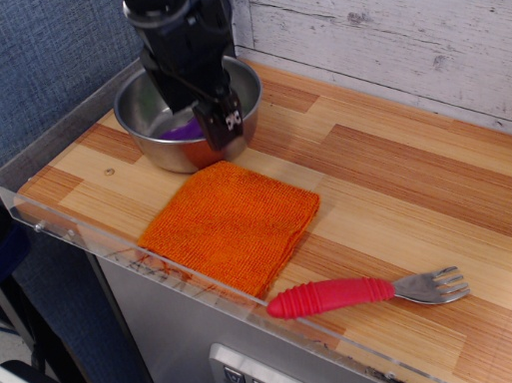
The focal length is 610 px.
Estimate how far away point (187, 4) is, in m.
0.36
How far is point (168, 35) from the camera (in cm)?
36.3
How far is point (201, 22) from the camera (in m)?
0.37
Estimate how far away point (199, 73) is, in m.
0.38
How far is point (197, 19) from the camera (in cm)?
37.0
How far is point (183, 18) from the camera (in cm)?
36.2
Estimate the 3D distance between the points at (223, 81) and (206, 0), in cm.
4.9
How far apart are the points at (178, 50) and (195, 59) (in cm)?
1.6
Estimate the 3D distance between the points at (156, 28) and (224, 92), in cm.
5.4
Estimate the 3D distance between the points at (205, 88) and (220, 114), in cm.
2.0
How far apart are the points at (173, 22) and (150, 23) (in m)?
0.01
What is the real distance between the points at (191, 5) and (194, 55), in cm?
3.5
